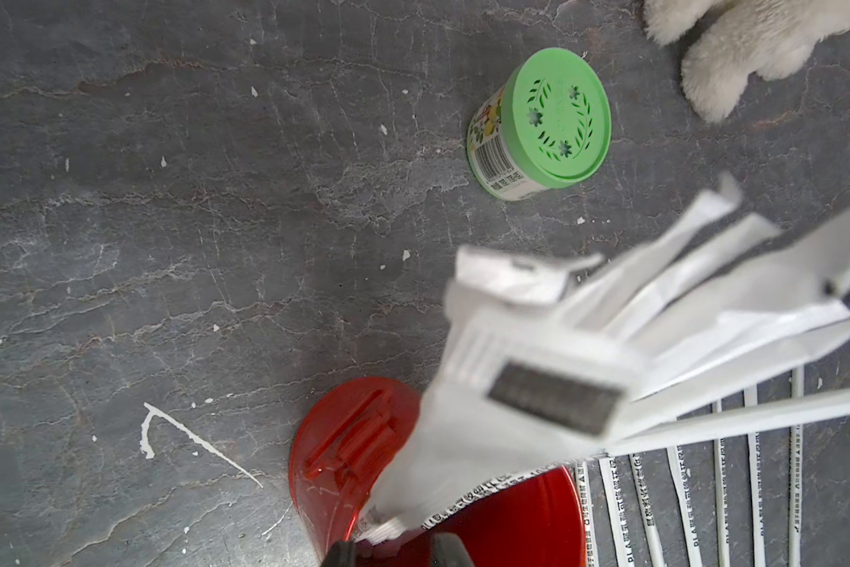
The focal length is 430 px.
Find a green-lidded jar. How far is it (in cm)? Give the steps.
Location: (542, 126)
Opposite edges: (499, 89), (587, 177)
Span in pixels = √((587 - 499)² + (177 - 89)²) = 124 px
Actual span ≈ 6.6 cm
Depth = focal length · actual span / span in pixels = 430 · 6.6 / 124 = 22.9 cm
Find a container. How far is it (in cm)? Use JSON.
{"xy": [520, 529], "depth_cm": 18.0}
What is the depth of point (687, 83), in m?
0.33
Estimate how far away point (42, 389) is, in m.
0.19
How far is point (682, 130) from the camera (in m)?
0.34
